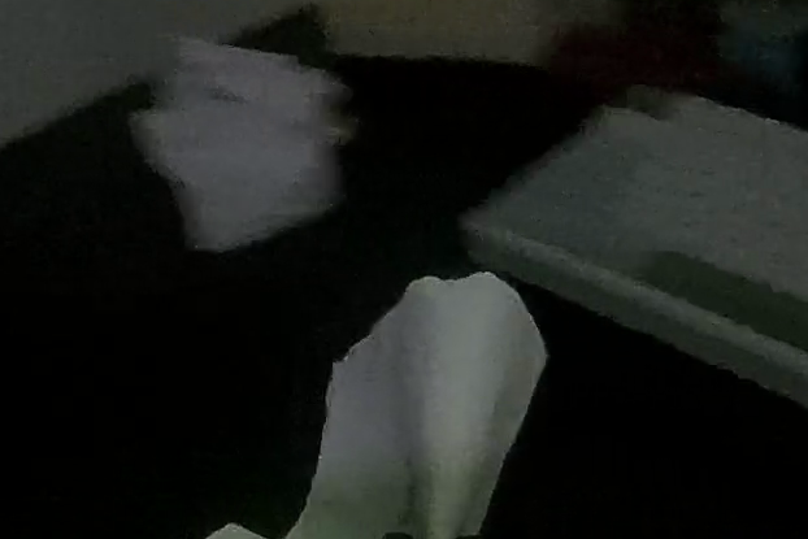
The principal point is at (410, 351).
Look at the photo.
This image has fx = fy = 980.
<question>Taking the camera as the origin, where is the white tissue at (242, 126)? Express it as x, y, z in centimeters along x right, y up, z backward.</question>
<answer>(-8.1, 9.1, -44.6)</answer>
